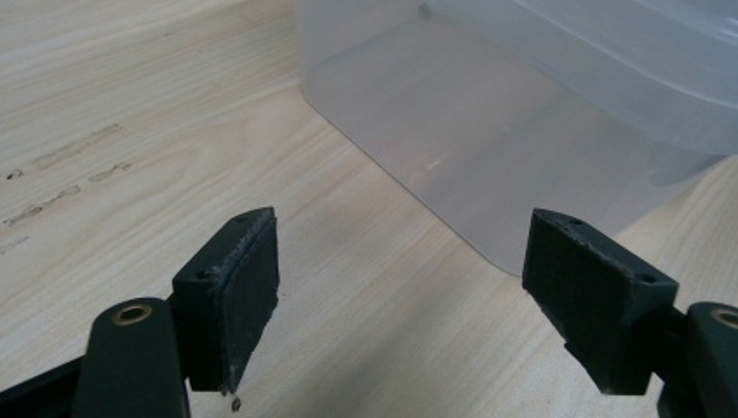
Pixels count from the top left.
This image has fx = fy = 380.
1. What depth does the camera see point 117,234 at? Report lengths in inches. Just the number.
6.2
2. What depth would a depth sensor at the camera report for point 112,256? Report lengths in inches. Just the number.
6.0
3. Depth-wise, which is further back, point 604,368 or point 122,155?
point 122,155
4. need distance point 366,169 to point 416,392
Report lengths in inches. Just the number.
4.0
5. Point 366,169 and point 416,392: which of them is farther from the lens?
point 366,169
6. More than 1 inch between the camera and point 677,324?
Yes
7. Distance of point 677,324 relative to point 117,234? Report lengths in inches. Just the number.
7.3
